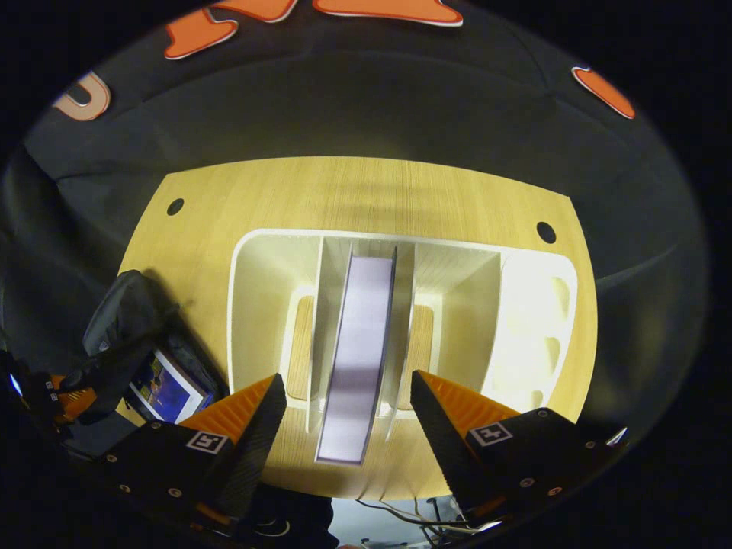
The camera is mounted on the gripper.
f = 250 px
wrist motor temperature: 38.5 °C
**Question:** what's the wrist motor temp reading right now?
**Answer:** 38.5 °C

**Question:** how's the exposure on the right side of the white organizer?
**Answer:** overexposed, washed out

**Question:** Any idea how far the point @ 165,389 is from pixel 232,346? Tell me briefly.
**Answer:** Estimated: 27.2 centimeters.

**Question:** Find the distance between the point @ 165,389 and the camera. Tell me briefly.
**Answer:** About 27.4 centimeters.

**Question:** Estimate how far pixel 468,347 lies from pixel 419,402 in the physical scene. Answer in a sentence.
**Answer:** They're about 15.7 centimeters apart.

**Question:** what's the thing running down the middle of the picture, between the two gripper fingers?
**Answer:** a long, narrow pale channel or tray

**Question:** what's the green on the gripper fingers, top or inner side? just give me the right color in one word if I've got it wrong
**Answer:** Orange

